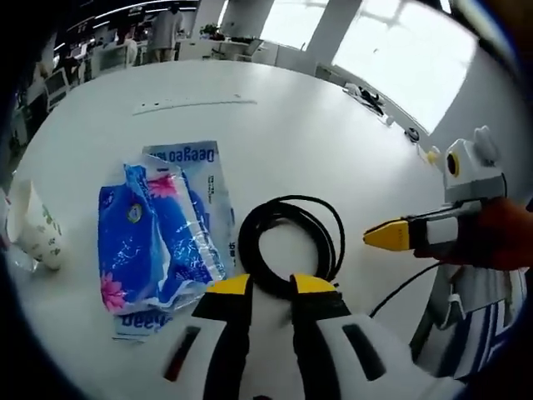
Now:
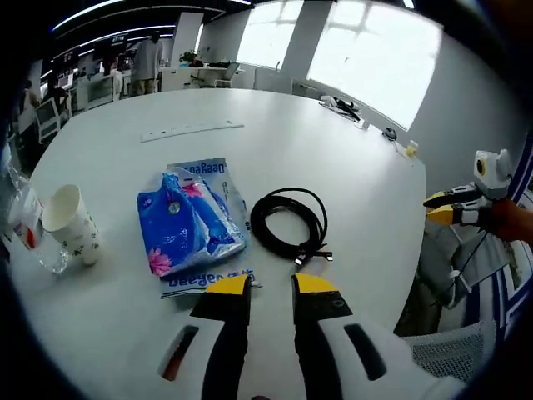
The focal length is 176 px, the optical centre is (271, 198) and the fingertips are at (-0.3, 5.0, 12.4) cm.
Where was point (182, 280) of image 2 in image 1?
[138, 319]
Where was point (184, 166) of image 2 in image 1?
[162, 150]
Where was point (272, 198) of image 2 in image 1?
[276, 205]
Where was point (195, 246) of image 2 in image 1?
[152, 276]
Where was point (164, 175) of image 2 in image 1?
[126, 167]
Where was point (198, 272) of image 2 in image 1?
[156, 313]
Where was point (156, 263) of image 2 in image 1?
[107, 292]
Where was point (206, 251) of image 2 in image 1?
[165, 287]
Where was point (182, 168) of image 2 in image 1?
[155, 156]
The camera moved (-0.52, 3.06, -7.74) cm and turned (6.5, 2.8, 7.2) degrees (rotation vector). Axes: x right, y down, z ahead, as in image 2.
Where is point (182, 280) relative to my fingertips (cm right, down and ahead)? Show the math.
Same point in image 1: (138, 319)
Lens distortion: too large to triangulate
Depth by eye ≈ 14.0 cm
Right of the camera ≈ -8.5 cm
Down from the camera ≈ 7.9 cm
Offset = (right, down, depth) - fingertips = (-8.5, 7.9, 14.0) - (-0.3, 5.0, 12.4) = (-8.2, 2.9, 1.6) cm
Is that point where the fingertips would close? no
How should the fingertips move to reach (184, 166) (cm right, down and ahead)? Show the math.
Same point in image 1: (162, 150)
Lens distortion: too large to triangulate
Depth by eye ≈ 25.2 cm
Right of the camera ≈ -13.8 cm
Down from the camera ≈ -5.1 cm
Offset = (right, down, depth) - fingertips = (-13.8, -5.1, 25.2) - (-0.3, 5.0, 12.4) = (-13.5, -10.1, 12.8) cm
Is that point where the fingertips would close? no
